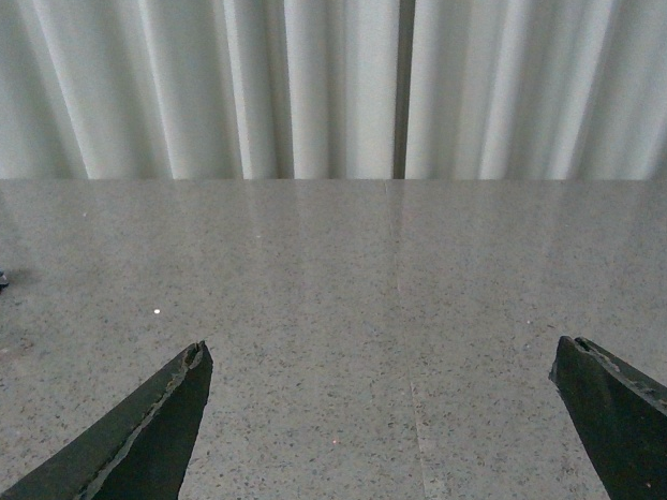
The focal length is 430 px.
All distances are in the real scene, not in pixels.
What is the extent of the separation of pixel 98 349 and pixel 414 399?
0.822 feet

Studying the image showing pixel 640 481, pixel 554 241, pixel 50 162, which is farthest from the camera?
pixel 50 162

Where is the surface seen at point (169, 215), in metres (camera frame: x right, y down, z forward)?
(-0.214, -0.046, 0.561)

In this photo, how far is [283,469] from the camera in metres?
0.249

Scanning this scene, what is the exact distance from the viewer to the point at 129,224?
1.765ft

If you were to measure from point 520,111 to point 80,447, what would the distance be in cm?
69.1

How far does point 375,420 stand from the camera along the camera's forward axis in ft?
0.910

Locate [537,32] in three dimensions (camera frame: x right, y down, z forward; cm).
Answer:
(28.0, -29.7, 58.2)

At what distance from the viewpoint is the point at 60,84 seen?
633 millimetres

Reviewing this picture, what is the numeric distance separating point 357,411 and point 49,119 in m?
0.703

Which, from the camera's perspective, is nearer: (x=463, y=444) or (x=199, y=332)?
(x=463, y=444)

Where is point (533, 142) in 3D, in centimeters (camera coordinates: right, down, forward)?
(31.1, -16.7, 66.1)

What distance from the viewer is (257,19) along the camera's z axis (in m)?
0.604

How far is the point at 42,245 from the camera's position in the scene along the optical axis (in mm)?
494

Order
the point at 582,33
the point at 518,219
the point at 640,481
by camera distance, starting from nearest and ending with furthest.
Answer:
the point at 640,481 → the point at 518,219 → the point at 582,33

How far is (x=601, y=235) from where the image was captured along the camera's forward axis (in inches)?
19.42

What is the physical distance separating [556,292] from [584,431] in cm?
34.5

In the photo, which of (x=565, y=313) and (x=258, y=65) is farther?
(x=258, y=65)

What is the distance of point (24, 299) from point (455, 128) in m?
0.594

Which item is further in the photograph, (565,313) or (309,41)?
(309,41)

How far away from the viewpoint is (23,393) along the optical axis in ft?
0.987

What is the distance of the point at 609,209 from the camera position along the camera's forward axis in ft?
1.823

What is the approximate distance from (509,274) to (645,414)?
37.3 cm
